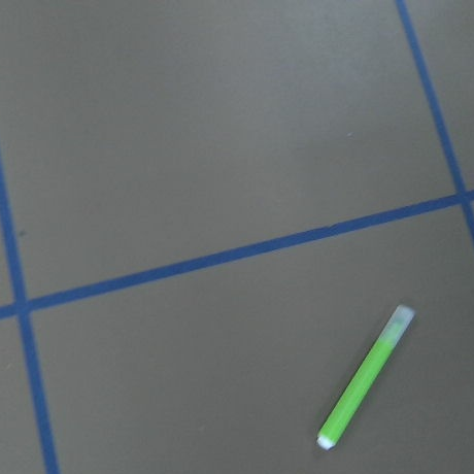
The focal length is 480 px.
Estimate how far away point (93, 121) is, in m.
0.42
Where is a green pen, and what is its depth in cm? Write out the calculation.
Position in the image: (334, 427)
Endpoints: (322, 446), (408, 307)
Apparent size = √((408 - 322)² + (446 - 307)²) = 163 px
Actual size ≈ 14.2 cm
Distance = focal length × actual size / apparent size = 480 × 14.2 / 163 = 41.8 cm
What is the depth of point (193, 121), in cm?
43.1
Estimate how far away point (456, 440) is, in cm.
41.3
